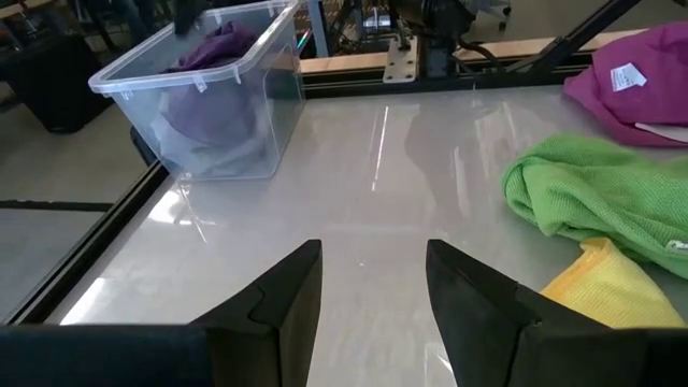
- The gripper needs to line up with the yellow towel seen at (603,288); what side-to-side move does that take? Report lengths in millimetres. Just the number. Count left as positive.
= -169
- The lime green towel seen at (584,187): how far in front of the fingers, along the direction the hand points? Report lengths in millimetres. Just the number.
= 160
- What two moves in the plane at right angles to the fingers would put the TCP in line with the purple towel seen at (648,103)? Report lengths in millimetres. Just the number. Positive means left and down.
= [-326, -21]
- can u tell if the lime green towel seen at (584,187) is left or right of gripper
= right
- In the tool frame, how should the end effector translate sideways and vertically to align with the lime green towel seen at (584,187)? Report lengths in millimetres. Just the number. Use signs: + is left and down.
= [-175, 30]
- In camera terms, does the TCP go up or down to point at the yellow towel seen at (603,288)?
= down
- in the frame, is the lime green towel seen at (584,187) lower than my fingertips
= no
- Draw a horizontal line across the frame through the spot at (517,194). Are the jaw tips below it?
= yes
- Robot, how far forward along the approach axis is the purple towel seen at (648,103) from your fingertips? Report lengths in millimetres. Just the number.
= 301
